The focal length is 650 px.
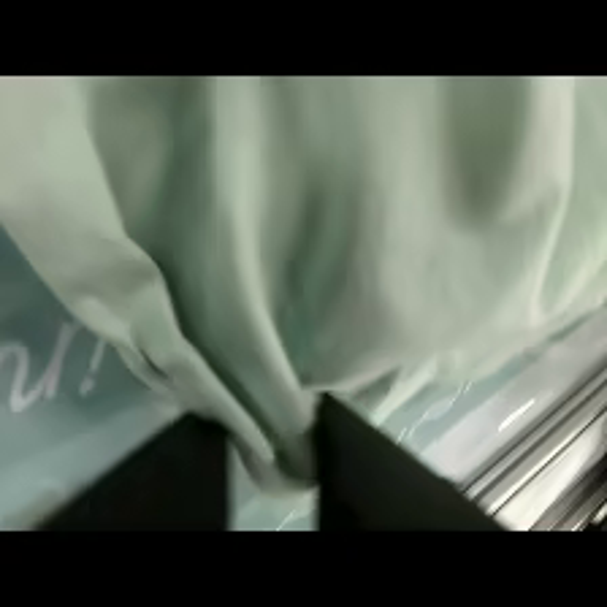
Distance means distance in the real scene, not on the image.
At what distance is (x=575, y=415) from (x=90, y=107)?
377 millimetres

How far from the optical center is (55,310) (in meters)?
0.145

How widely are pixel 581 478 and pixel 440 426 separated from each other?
0.253m

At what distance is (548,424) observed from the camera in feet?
1.268

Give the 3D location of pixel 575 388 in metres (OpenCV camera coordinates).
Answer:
(0.178, 0.046, 0.395)

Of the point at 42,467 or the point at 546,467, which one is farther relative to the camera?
the point at 546,467

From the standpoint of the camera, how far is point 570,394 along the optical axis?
0.392 metres

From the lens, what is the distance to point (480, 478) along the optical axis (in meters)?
0.352

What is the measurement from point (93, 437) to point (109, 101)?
8.5cm

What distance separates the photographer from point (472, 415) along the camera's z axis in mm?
313

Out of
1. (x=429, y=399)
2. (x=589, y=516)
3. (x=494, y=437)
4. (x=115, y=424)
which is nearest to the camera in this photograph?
(x=115, y=424)

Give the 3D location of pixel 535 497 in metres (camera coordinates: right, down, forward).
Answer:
(0.166, 0.121, 0.427)

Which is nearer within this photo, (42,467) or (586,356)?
(42,467)

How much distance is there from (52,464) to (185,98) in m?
0.094

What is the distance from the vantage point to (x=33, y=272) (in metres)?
0.138

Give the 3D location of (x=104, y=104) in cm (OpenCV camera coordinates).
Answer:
(-3.4, -4.1, 12.6)

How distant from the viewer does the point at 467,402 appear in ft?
0.987

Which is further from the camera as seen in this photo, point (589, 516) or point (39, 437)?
point (589, 516)

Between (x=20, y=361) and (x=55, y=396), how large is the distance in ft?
0.046

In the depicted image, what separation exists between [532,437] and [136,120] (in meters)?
0.322

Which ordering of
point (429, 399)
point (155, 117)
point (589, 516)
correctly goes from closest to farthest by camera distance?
point (155, 117) → point (429, 399) → point (589, 516)

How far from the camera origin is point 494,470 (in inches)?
14.14

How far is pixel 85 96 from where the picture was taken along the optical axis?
122 millimetres
